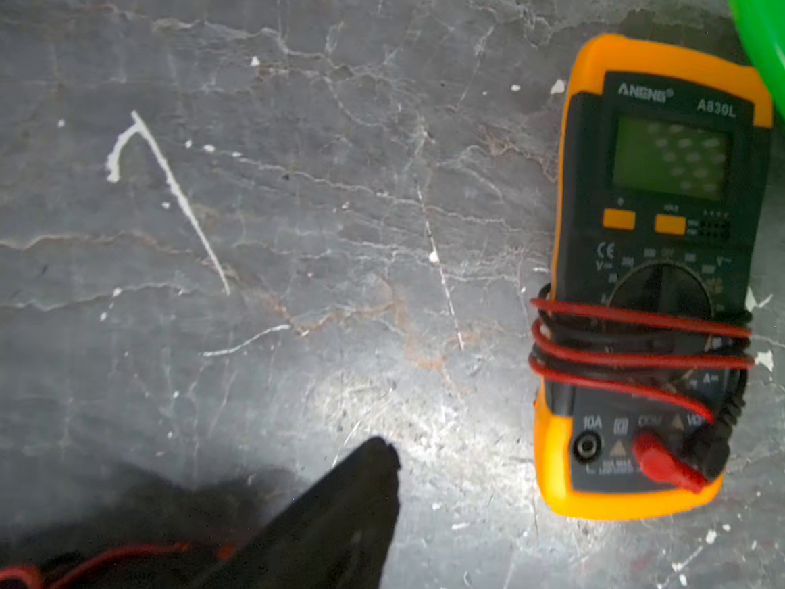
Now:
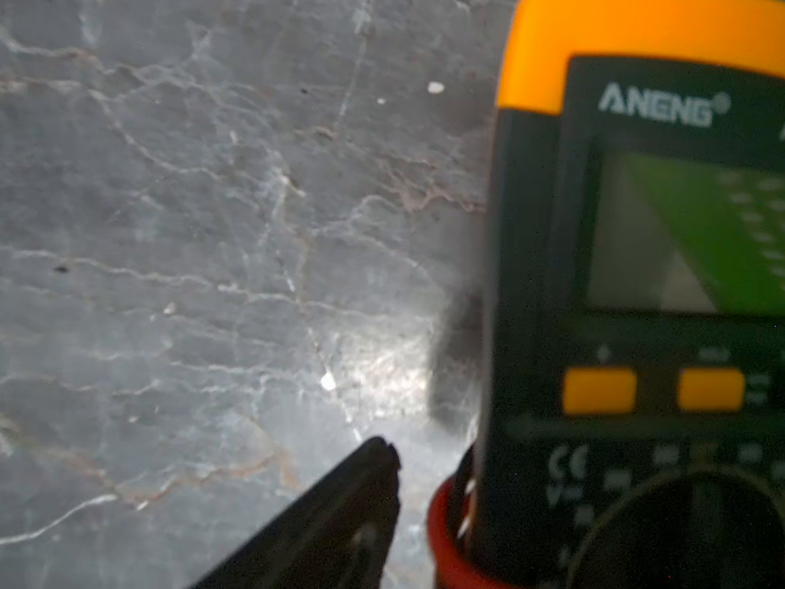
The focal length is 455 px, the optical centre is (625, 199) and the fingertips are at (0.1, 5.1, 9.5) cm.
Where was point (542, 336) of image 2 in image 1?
[593, 192]
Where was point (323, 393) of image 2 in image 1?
[430, 264]
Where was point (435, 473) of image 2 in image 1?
[491, 320]
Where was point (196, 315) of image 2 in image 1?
[361, 210]
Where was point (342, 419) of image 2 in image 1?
[439, 281]
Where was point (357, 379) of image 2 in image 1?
[452, 255]
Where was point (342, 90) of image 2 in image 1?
[464, 85]
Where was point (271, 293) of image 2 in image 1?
[407, 199]
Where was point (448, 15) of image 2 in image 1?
[525, 50]
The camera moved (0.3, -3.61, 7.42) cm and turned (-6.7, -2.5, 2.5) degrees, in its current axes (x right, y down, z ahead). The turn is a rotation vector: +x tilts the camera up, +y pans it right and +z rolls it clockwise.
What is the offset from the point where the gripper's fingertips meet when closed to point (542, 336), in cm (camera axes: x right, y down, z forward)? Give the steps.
In image 1: (593, 192)
Lens distortion: small
Corrected for the turn = (593, 192) rotated by (6.7, 2.5, -2.5) degrees = (611, 140)
Disparity in y = 140 - 336 = -196 px
Pixels from centre = 140 - 199 = -59 px
Depth = (focal length · move down - pixels from centre · move ahead) / disparity = (455 · (-3.61) - (-59) · 7.42) / (-196) = (-1642.55 - (-437.78)) / (-196) = -1204.77 / (-196) = 6.1 cm
Right of the camera = (x - centre x) · depth / focal length = (542 - 625) · 6.1 / 455 = -1.1 cm
Down from the camera = (y - centre y) · depth / focal length = (336 - 199) · 6.1 / 455 = 1.8 cm
Offset = (right, down, depth) - fingertips = (-1.1, 1.8, 6.1) - (0.1, 5.1, 9.5) = (-1.2, -3.3, -3.4) cm
Between the fingers? no
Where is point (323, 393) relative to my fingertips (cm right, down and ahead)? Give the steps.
In image 1: (430, 264)
Lens distortion: small
Corrected for the turn = (430, 264) rotated by (6.7, 2.5, -2.5) degrees = (457, 217)
Disparity in y = 217 - 393 = -176 px
Pixels from centre = 217 - 199 = 18 px
Depth = (focal length · move down - pixels from centre · move ahead) / disparity = (455 · (-3.61) - 18 · 7.42) / (-176) = (-1642.55 - 133.56) / (-176) = -1776.11 / (-176) = 10.1 cm
Right of the camera ≈ -6.7 cm
Down from the camera ≈ 4.0 cm
Offset = (right, down, depth) - fingertips = (-6.7, 4.0, 10.1) - (0.1, 5.1, 9.5) = (-6.8, -1.1, 0.6) cm
Between the fingers? no
